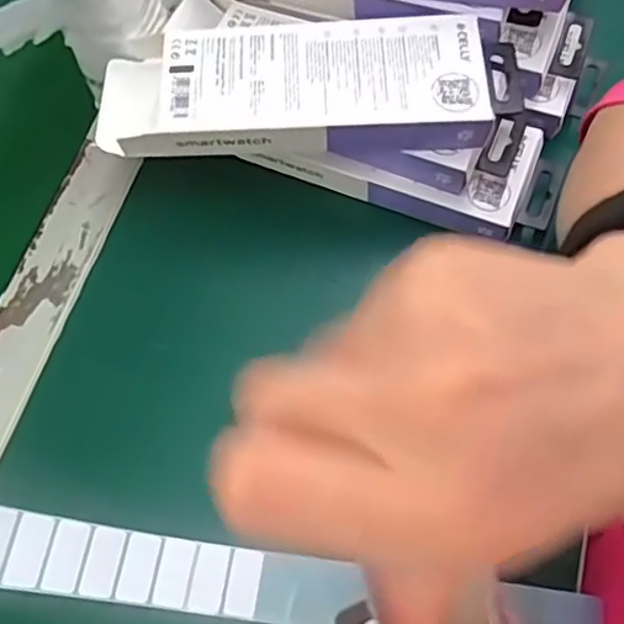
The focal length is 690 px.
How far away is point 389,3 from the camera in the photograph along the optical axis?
15.54 inches

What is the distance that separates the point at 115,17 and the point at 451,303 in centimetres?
32.1

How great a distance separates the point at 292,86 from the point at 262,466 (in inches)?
10.61

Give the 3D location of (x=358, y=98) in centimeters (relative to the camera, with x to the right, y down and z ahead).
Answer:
(2.4, -11.1, 36.0)

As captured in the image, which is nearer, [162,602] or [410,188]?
[162,602]

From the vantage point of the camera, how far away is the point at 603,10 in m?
0.45

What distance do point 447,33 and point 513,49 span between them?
4.4 cm

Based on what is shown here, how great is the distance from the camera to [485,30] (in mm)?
380

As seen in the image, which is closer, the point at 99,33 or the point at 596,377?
the point at 596,377

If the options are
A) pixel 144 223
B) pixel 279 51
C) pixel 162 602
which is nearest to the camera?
pixel 162 602

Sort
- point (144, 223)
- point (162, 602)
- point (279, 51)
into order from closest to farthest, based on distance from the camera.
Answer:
point (162, 602) < point (279, 51) < point (144, 223)

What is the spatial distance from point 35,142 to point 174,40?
430mm

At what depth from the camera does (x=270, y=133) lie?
14.10 inches

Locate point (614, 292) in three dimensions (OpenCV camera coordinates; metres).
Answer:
(0.070, -0.004, 0.157)

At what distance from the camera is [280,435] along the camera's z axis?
5.55 inches

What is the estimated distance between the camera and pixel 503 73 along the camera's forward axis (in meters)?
0.39

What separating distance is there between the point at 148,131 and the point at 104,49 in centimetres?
8.7

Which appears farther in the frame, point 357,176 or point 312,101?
point 357,176

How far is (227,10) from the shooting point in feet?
1.46

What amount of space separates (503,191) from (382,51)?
0.10m

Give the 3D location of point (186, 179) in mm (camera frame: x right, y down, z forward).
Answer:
(-75, -80, 429)

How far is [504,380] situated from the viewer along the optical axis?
131mm

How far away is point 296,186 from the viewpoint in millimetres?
434
